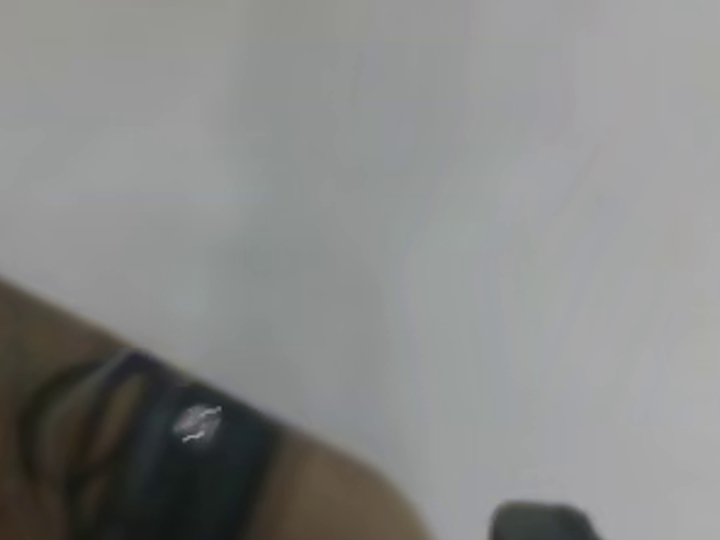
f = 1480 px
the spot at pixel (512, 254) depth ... 46.0 cm
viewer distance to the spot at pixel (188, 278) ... 49.1 cm
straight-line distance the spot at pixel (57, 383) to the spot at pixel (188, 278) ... 109.9 cm
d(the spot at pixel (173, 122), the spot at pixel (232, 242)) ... 4.9 cm
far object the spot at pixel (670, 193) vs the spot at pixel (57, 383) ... the spot at pixel (57, 383)
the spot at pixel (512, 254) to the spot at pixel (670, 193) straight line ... 4.9 cm
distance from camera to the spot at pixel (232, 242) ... 48.9 cm
